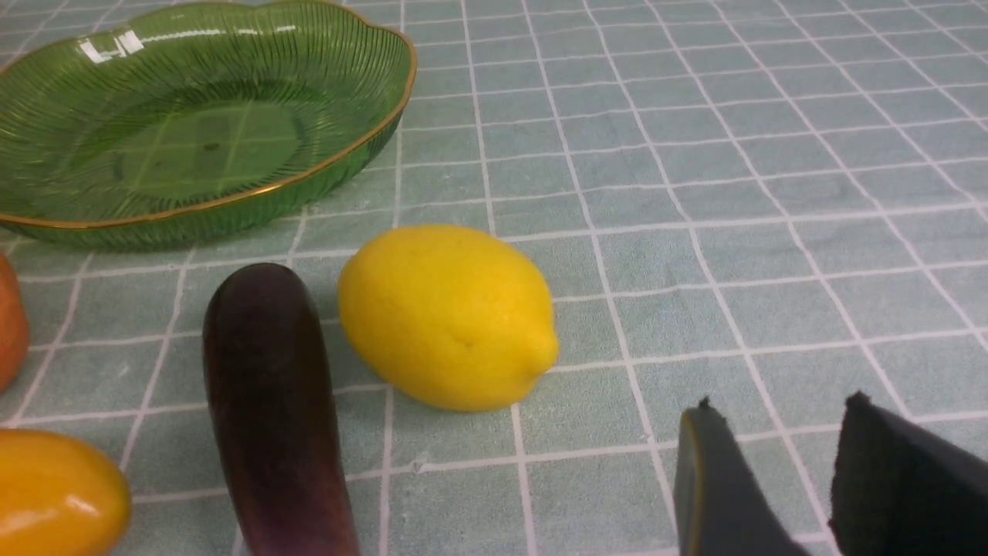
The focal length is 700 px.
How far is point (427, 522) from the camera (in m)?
0.241
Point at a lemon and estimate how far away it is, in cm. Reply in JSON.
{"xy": [448, 316], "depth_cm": 23.2}
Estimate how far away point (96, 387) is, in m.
0.290
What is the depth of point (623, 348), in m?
0.293
